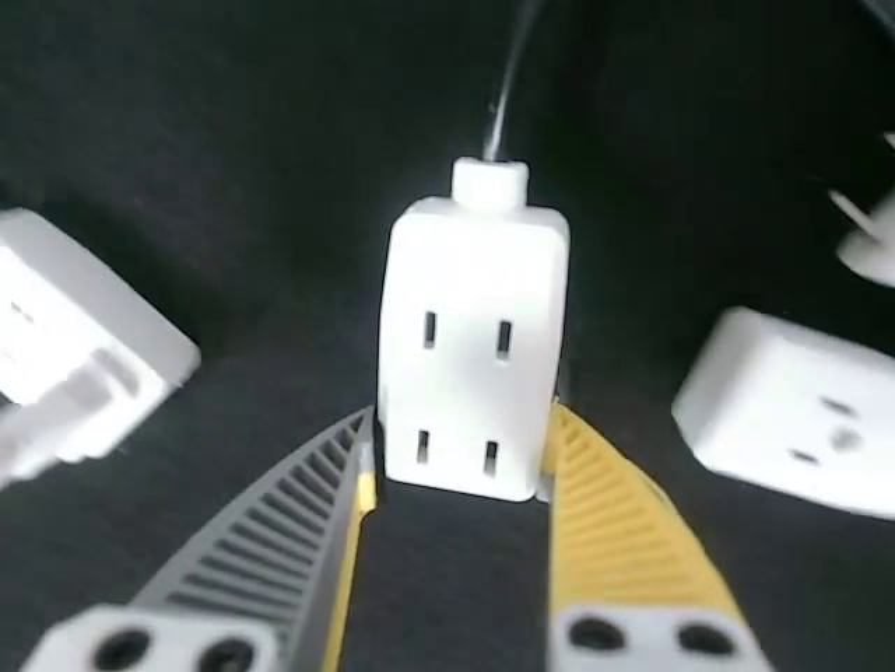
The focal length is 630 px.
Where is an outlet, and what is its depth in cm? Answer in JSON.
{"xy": [781, 409], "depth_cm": 12.4}
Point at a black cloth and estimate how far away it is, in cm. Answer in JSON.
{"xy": [234, 150], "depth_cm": 12.9}
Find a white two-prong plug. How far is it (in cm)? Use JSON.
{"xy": [91, 357], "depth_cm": 13.0}
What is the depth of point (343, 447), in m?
0.115
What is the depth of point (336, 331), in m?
0.143
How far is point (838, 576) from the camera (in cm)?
16.1
